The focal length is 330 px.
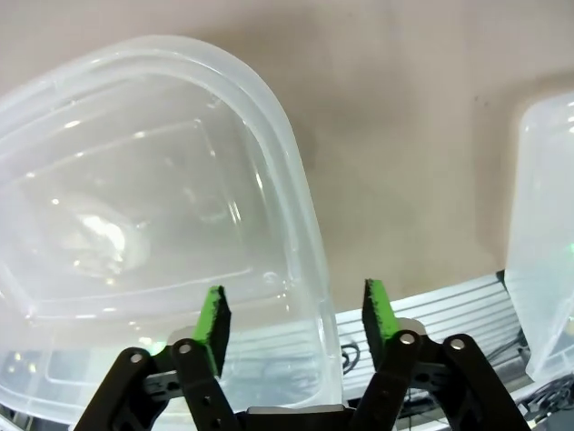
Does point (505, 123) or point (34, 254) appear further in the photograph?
point (34, 254)

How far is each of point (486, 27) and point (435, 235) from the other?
13.9 cm

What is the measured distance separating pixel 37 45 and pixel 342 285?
254 mm

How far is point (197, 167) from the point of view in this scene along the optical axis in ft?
0.58

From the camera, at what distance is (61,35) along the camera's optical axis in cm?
12.8

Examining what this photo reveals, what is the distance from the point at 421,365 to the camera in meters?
0.09

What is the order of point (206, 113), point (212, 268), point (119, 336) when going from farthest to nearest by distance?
1. point (119, 336)
2. point (212, 268)
3. point (206, 113)

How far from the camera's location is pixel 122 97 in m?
0.15

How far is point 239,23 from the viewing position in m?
0.14

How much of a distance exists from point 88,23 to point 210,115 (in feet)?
0.28

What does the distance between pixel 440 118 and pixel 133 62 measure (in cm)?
16.6

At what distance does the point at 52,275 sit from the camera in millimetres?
221

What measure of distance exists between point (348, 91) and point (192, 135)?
84mm

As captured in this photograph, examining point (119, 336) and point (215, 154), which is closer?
point (215, 154)

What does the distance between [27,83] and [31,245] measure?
0.425 feet

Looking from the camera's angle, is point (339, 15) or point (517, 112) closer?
point (339, 15)

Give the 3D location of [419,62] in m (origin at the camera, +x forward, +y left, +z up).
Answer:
(0.149, -0.068, 0.079)

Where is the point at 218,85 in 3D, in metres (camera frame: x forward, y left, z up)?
(0.153, 0.034, 0.064)

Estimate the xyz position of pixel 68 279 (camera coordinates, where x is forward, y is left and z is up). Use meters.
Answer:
(0.224, 0.177, -0.051)

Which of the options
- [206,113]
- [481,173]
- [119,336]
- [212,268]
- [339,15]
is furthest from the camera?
[119,336]

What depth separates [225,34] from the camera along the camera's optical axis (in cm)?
13.9

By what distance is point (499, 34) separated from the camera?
137 millimetres

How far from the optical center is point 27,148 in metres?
0.16
